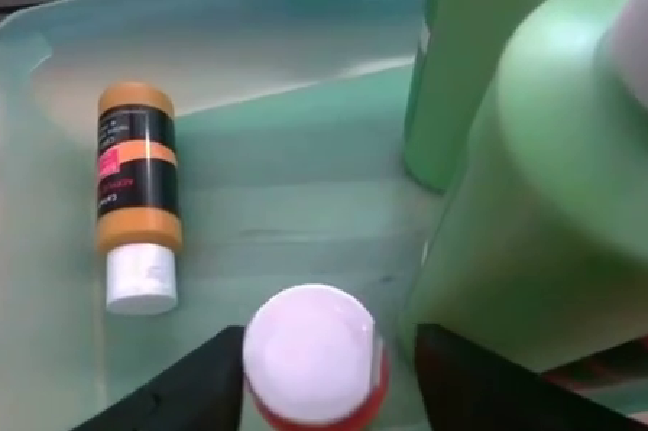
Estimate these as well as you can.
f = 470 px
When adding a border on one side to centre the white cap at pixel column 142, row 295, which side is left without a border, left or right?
right

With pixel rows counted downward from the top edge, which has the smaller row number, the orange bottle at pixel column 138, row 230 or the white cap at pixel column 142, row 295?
the orange bottle

